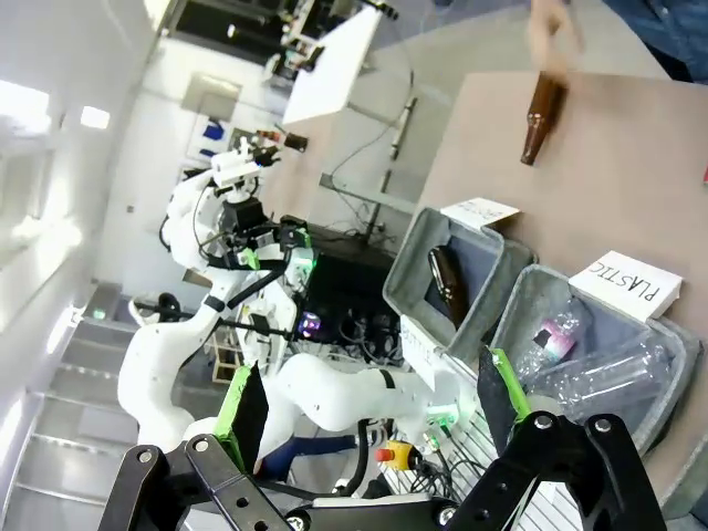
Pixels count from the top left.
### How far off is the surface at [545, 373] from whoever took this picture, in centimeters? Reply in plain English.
The depth of the surface at [545, 373] is 57.2cm.

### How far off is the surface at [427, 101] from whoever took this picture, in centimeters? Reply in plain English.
The depth of the surface at [427, 101] is 275.2cm.

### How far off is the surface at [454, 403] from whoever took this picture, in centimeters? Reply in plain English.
The depth of the surface at [454, 403] is 89.8cm.

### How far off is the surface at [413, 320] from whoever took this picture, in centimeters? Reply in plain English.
The depth of the surface at [413, 320] is 77.1cm.

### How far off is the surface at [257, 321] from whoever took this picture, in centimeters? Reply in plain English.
The depth of the surface at [257, 321] is 204.8cm.

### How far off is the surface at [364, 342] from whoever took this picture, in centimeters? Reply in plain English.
The depth of the surface at [364, 342] is 250.9cm.

